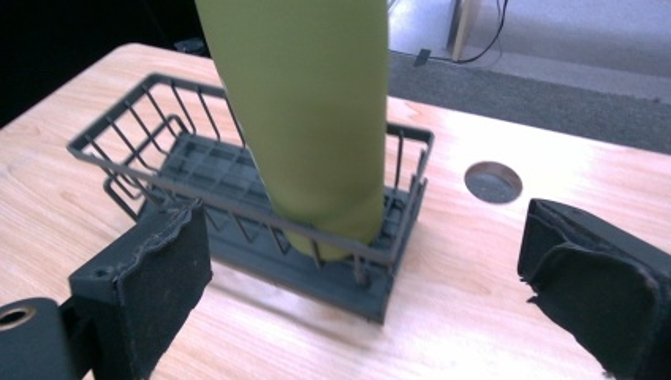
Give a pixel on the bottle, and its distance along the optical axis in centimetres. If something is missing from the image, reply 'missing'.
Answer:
[309, 119], 14 cm
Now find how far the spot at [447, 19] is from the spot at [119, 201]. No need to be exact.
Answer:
Approximately 170 cm.
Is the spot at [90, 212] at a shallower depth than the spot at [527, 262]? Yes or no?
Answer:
no
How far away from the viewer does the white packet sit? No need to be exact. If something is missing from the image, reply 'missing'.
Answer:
missing
